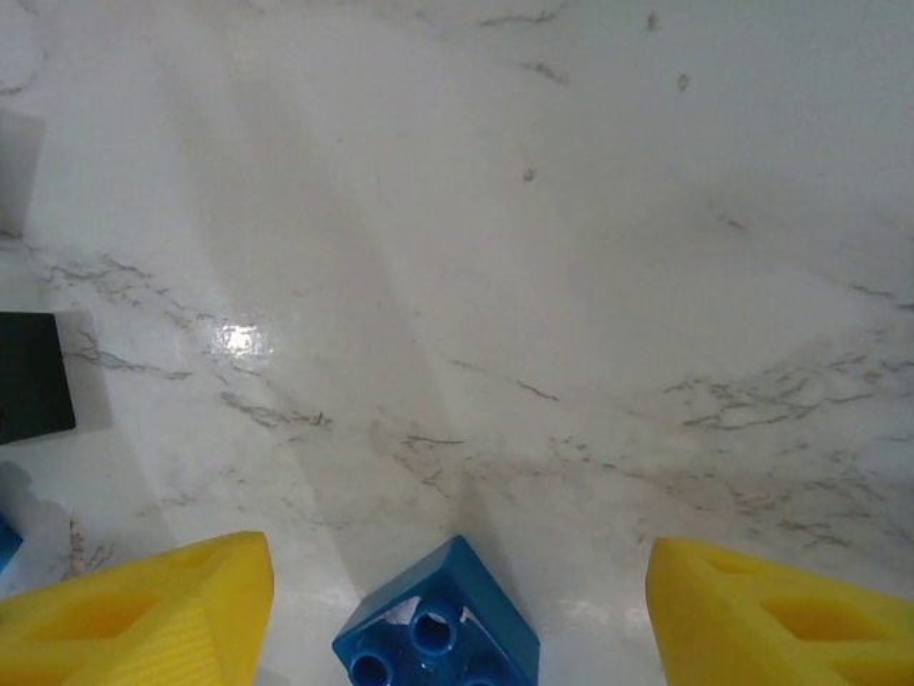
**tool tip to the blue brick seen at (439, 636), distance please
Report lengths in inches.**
Close to 1 in.

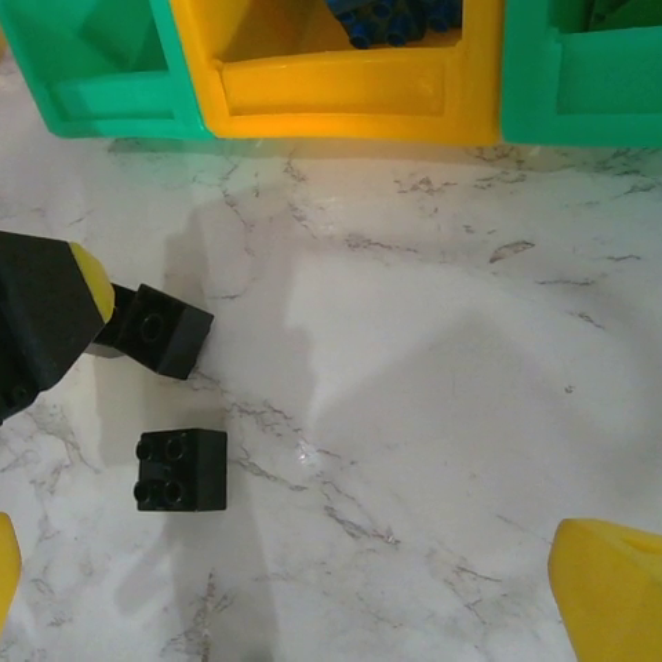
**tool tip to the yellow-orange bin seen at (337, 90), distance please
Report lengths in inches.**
Close to 6 in.

